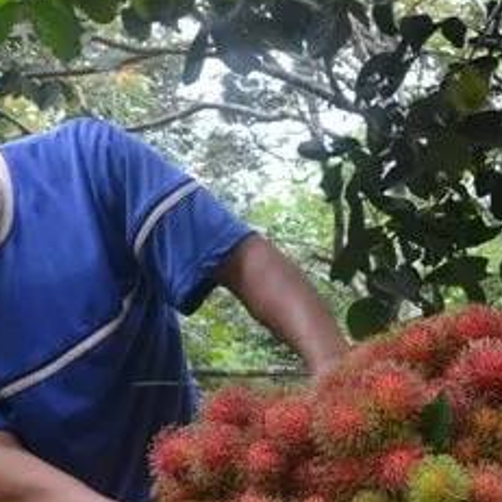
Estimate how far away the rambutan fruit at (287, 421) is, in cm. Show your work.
Opposite edges: (292, 393), (293, 456)
Real size ≈ 5.0 cm
Apparent size = sqrt((293 - 292)^2 + (456 - 393)^2) = 63 px
Focal length ≈ 1530 px
Depth = focal length * real size / apparent size = 1530 * 5.0 / 63 = 121.4 cm
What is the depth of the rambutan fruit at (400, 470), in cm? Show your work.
Opposite edges: (409, 442), (382, 488)
Real size ≈ 4.1 cm
Apparent size = sqrt((409 - 382)^2 + (488 - 442)^2) = 53 px
Depth = focal length * real size / apparent size = 1530 * 4.1 / 53 = 118.4 cm
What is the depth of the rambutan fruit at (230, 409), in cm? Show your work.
Opposite edges: (201, 406), (259, 406)
Real size ≈ 5.0 cm
Apparent size = 259 - 201 = 58 px
Depth = focal length * real size / apparent size = 1530 * 5.0 / 58 = 131.9 cm
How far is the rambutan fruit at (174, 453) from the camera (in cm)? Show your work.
Opposite edges: (175, 428), (175, 480)
Real size ≈ 4.3 cm
Apparent size = 480 - 428 = 52 px
Depth = focal length * real size / apparent size = 1530 * 4.3 / 52 = 126.5 cm
